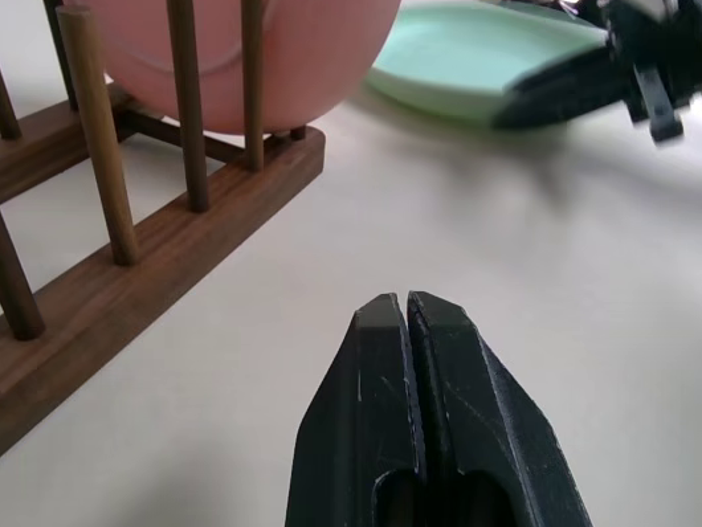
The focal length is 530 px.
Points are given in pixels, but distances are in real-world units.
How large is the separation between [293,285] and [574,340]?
10.6cm

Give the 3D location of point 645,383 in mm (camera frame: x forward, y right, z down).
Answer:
(178, 102, 42)

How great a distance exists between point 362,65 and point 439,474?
0.188 metres

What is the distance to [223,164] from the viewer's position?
24.3 cm

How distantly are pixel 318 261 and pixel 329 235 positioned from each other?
0.018 metres

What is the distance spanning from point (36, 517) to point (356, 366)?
0.344 ft

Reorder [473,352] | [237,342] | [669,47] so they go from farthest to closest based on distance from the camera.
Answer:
[669,47], [237,342], [473,352]

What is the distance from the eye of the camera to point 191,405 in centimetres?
15.3

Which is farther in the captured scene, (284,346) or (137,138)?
(137,138)

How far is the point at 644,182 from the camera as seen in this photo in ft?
0.962

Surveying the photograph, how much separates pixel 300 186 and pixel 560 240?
12.4 centimetres

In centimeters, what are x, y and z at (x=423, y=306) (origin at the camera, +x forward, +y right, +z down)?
(8.8, 1.2, 0.7)

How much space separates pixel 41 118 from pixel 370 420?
0.797ft

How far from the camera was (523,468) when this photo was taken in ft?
0.197

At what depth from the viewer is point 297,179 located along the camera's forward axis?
0.242 m

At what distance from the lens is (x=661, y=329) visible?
200mm

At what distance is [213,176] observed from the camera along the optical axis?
0.710 ft

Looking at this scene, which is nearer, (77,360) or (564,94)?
(77,360)

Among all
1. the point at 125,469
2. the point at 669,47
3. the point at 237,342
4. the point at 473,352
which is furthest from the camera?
the point at 669,47

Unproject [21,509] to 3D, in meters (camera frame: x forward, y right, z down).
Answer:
(0.126, -0.080, 0.060)

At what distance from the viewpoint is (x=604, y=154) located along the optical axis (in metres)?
0.314

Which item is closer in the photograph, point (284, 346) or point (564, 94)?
point (284, 346)

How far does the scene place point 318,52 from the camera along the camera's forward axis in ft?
0.649
